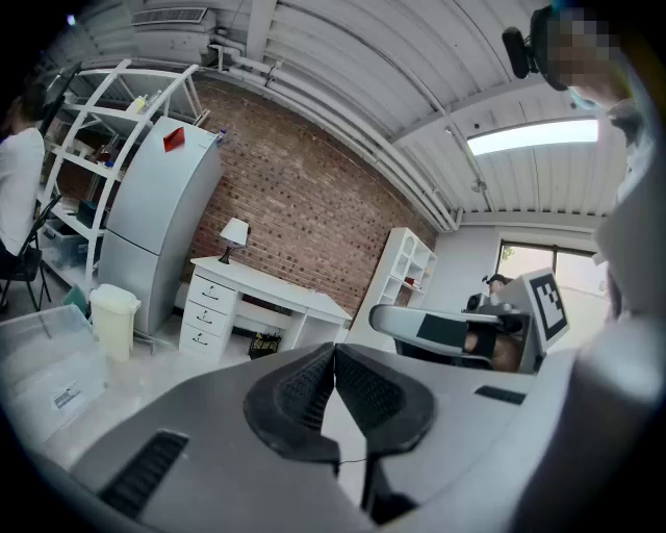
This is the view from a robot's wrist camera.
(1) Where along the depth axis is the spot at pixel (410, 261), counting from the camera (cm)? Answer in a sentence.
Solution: Measured from the camera, the spot at pixel (410, 261) is 204.3 centimetres away.
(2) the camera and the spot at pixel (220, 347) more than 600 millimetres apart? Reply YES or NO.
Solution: YES
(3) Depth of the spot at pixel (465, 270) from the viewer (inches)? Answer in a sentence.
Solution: The distance between the lens and the spot at pixel (465, 270) is 84.1 inches.
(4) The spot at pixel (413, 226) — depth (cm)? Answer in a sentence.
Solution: The camera is separated from the spot at pixel (413, 226) by 248.3 centimetres.
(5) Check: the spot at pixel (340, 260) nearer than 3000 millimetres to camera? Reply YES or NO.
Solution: YES
